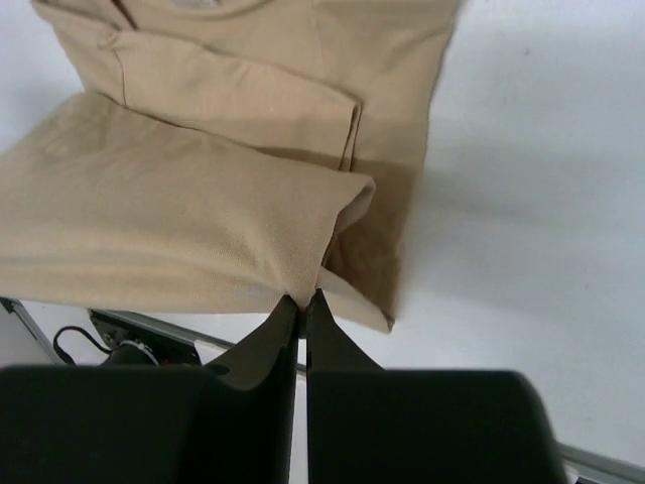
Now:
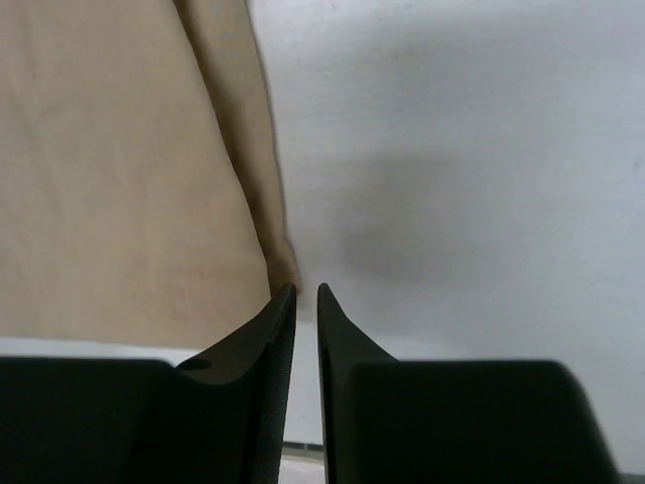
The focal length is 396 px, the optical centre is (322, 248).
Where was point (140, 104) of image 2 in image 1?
[311, 106]
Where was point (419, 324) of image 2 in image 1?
[483, 300]
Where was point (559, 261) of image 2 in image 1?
[608, 270]
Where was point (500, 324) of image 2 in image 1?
[550, 312]
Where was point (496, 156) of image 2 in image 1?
[569, 182]
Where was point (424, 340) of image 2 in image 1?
[485, 314]
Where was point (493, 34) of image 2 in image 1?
[581, 96]
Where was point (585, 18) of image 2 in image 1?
out of view
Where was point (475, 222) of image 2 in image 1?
[543, 228]
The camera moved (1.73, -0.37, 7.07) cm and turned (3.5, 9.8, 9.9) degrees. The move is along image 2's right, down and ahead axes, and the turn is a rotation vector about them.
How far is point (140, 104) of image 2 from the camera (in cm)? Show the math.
Same point in image 1: (311, 106)
Lens distortion: small
Without the rotation = (311, 106) rotated by (-3.5, -9.8, -9.9) degrees = (221, 139)
Disparity in x = 221 − 140 = 81 px
Pixels from centre = 221 − 322 = -101 px
Depth = (focal length × move right − pixels from centre × move ahead) / disparity = (396 × 1.73 − (-101) × 7.07) / 81 = (685.08 − (-714.07)) / 81 = 1399.15 / 81 = 17.3 cm
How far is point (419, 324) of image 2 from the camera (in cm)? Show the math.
Same point in image 1: (483, 300)
Lens distortion: small
Without the rotation = (483, 300) rotated by (-3.5, -9.8, -9.9) degrees = (418, 300)
Disparity in y = 300 − 324 = -24 px
Pixels from centre = 300 − 248 = 52 px
Depth = (focal length × move down − pixels from centre × move ahead) / disparity = (396 × (-0.37) − 52 × 7.07) / (-24) = (-146.52 − 367.64) / (-24) = -514.16 / (-24) = 21.4 cm
